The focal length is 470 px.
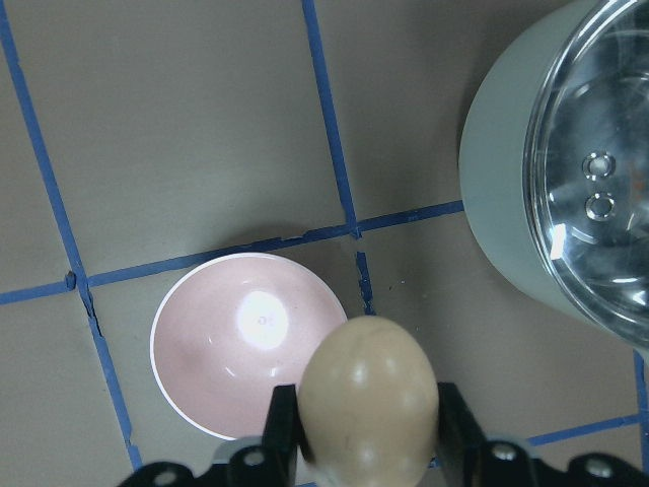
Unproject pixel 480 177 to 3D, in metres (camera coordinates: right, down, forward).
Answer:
(0.108, -0.047, 0.334)

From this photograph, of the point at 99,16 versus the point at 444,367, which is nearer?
the point at 99,16

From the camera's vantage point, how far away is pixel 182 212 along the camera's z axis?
1.290 ft

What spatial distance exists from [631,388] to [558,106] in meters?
0.314

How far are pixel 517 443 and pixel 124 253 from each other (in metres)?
0.359

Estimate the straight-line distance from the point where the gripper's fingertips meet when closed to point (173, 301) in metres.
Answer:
0.229

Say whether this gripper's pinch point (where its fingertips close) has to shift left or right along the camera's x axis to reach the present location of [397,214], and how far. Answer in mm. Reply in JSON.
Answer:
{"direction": "right", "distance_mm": 46}

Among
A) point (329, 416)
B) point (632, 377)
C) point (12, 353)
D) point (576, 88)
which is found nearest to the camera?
point (329, 416)

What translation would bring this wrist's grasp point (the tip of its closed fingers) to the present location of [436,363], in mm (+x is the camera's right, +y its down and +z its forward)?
(86, 52, 266)

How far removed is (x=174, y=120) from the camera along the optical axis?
0.380 meters

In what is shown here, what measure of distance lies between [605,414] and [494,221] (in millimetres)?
259

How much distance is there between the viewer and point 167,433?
0.427 meters

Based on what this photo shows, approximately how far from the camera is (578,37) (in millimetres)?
258

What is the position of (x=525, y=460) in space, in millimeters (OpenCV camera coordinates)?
(46, 51, 110)

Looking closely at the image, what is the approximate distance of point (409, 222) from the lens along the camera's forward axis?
15.85 inches

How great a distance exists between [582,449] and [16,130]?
1.895 ft

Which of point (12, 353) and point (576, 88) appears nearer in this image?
point (576, 88)

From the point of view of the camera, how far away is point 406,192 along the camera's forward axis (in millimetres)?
398

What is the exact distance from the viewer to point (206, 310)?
39.0cm

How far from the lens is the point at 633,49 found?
32.3 cm

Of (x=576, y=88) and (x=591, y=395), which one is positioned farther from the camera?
(x=591, y=395)

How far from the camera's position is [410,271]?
0.410 m

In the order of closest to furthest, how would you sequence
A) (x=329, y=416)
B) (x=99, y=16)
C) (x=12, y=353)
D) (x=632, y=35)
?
(x=329, y=416) < (x=632, y=35) < (x=99, y=16) < (x=12, y=353)

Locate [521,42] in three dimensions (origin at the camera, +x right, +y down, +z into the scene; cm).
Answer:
(13.5, -14.1, 32.9)

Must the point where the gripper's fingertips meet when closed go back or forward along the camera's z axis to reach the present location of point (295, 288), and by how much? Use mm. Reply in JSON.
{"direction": "forward", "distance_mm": 227}

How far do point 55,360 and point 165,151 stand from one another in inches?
8.24

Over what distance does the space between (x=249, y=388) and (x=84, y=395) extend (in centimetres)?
15.2
